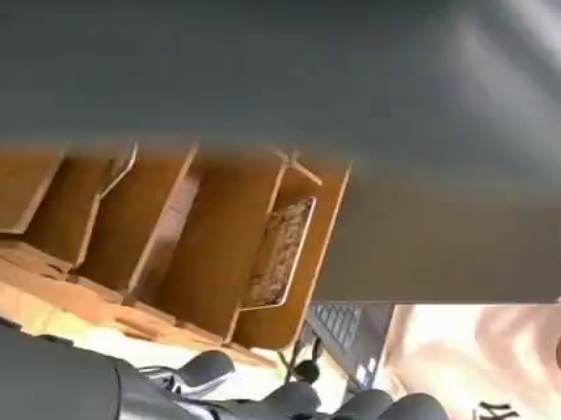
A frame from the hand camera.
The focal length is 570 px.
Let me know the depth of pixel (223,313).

10.9 in

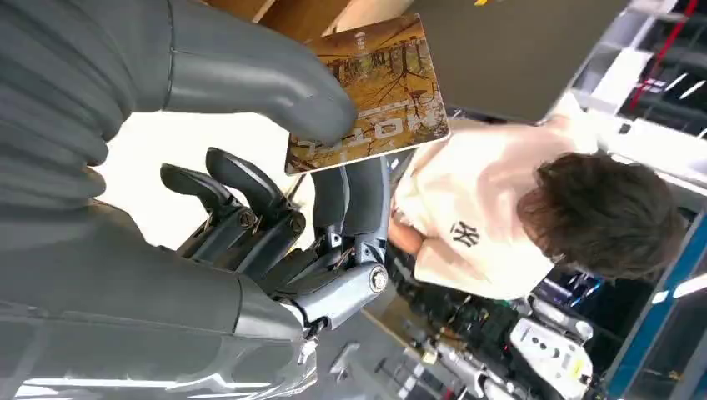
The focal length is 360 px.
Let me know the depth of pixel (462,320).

77.5 in

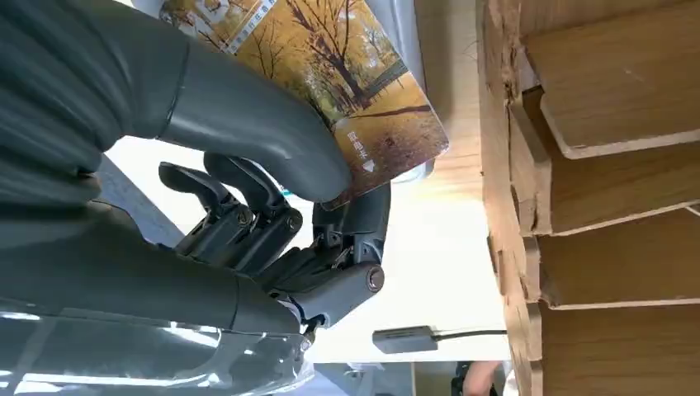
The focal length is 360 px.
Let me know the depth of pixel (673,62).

3.8 in

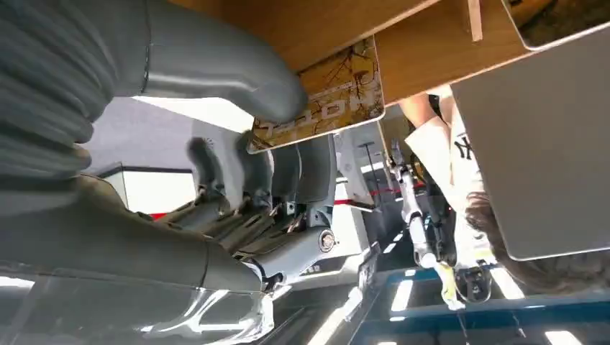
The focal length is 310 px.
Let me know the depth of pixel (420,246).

74.1 in

